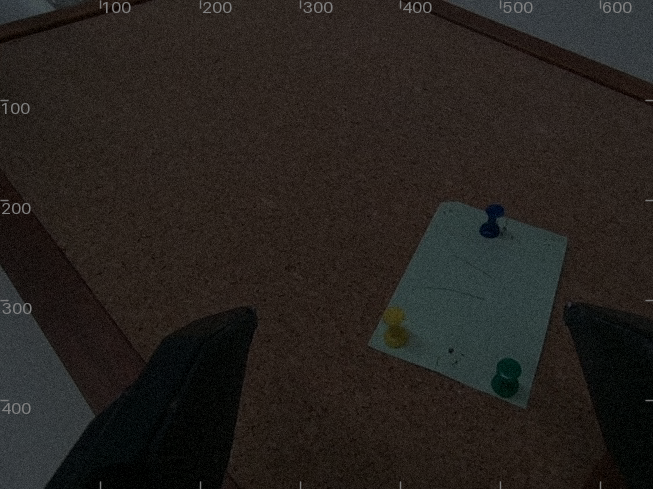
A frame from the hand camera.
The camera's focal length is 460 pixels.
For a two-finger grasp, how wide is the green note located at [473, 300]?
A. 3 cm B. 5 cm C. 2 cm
B
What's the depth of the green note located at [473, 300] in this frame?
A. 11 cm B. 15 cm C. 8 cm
B
